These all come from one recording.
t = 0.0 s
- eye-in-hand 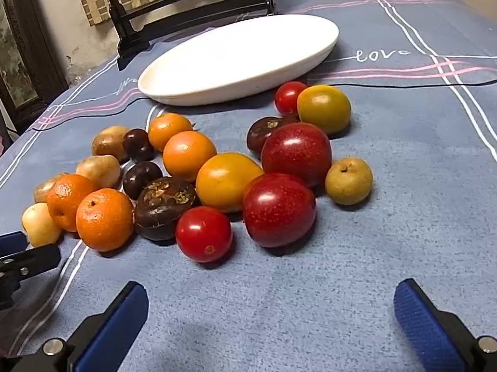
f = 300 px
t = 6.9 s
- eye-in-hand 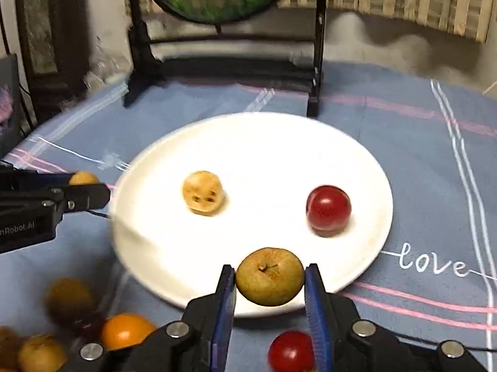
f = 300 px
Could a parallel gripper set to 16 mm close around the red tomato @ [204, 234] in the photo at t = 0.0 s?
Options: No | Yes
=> No
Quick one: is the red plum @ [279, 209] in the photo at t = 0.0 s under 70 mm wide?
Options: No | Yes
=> Yes
